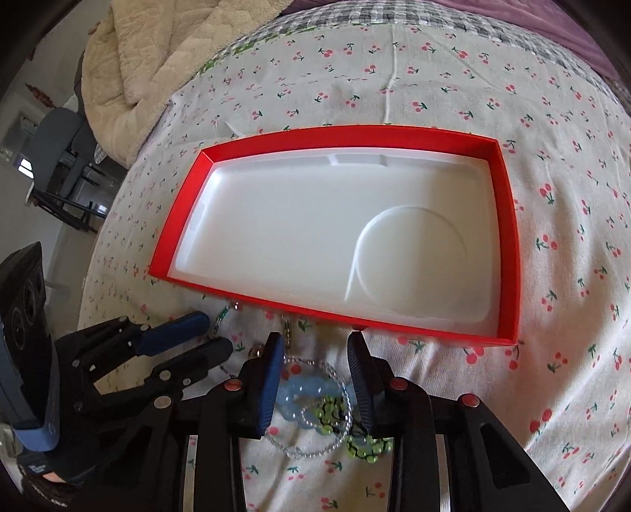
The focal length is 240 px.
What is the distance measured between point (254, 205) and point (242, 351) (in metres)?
0.093

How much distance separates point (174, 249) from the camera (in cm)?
13.0

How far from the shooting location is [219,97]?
0.823ft

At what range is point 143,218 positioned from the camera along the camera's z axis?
0.238 metres

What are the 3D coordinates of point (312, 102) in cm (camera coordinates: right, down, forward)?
(-0.4, -16.2, 18.3)

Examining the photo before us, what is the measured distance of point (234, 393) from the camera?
0.073 meters

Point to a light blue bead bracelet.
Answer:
(303, 394)

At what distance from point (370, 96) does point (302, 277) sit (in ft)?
0.560

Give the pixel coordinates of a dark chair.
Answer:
[55,157]

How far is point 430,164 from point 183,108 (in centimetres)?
43.7

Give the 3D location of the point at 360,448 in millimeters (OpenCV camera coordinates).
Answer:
(24, 92, 105)

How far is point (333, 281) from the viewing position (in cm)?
10.6

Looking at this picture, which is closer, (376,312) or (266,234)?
(376,312)

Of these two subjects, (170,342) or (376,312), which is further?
(170,342)

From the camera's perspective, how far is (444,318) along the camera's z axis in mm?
85

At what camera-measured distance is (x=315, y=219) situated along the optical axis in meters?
0.116

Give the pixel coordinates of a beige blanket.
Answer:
(157, 59)

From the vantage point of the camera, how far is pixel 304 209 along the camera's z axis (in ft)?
0.392

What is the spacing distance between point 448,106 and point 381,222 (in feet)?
0.460
